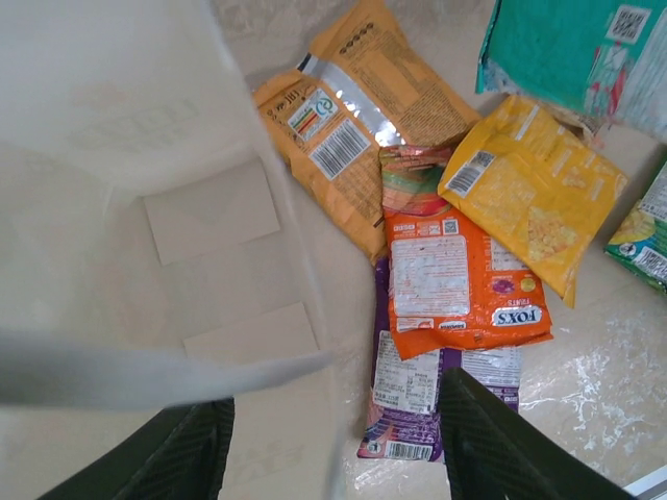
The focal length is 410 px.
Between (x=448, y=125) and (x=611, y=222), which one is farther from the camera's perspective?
(x=611, y=222)

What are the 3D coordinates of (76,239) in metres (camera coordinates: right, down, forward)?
(-0.214, -0.007, 0.341)

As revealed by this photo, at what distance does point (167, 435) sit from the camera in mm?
69

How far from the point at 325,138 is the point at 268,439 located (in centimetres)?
25.9

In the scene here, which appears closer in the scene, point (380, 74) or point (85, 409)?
point (380, 74)

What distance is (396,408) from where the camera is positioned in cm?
31.9

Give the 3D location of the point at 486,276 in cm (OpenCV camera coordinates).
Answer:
(12.3, 2.3, 31.8)

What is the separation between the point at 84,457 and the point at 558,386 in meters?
0.415

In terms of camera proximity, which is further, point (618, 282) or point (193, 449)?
point (618, 282)

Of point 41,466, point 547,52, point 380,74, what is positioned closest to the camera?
point 547,52

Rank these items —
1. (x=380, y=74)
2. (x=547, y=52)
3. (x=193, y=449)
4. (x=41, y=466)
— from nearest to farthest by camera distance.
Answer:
1. (x=193, y=449)
2. (x=547, y=52)
3. (x=380, y=74)
4. (x=41, y=466)

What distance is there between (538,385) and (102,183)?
16.28 inches

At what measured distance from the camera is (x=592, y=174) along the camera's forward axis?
0.333 meters

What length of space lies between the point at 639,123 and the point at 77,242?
1.271ft

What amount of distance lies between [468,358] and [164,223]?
27.9 cm

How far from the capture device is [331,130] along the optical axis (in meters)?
0.328

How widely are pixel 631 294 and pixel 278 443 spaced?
334mm

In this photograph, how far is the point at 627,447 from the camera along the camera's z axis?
0.347m

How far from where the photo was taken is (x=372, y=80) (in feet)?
1.048

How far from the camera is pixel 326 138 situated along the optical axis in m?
0.329

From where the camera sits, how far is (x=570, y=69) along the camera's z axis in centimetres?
18.5

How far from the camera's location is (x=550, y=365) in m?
0.350

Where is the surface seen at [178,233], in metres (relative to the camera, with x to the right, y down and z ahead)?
(-0.132, -0.012, 0.354)
